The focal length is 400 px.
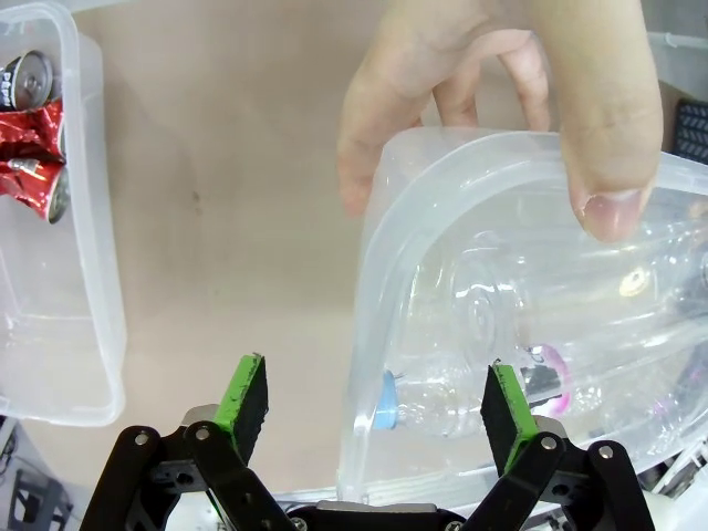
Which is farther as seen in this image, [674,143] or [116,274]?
[674,143]

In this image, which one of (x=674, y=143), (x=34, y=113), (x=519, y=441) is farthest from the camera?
(x=674, y=143)

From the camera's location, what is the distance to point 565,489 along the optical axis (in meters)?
0.088

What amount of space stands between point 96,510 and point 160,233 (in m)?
0.294

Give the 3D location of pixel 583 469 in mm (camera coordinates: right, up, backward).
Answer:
(60, -52, -84)

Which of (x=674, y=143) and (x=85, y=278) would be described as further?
(x=674, y=143)

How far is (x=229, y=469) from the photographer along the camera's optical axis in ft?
0.265

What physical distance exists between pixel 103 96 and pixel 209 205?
13.4 centimetres

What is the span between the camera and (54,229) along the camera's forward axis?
296 millimetres

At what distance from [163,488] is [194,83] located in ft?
0.942

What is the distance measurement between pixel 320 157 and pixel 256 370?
233 mm

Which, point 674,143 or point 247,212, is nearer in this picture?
point 247,212

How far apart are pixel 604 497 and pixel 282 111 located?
312mm

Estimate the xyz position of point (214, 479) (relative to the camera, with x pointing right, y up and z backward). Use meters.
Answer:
(-0.031, -0.046, -0.078)

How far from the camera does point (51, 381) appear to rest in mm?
366

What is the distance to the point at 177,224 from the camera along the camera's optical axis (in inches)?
12.66

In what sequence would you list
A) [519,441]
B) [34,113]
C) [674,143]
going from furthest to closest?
1. [674,143]
2. [34,113]
3. [519,441]

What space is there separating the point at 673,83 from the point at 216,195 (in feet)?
1.771

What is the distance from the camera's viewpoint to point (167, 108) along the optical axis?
10.94 inches

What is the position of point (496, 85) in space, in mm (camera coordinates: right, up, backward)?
(127, 166, -318)

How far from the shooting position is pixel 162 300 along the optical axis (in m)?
0.349

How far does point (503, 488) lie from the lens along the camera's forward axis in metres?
0.077

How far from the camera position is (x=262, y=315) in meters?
0.377
